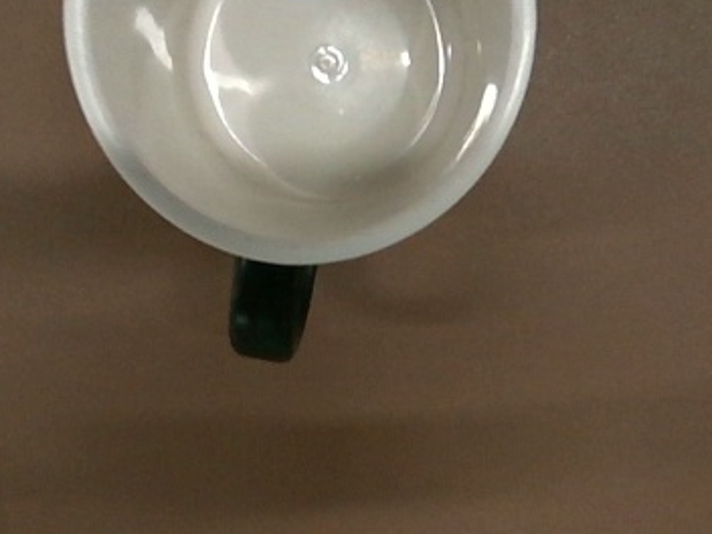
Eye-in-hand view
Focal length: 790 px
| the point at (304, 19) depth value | 236 millimetres |
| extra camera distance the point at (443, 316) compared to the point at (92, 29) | 83 millimetres |
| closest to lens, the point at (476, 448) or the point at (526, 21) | the point at (526, 21) |
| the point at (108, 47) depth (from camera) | 179 millimetres |
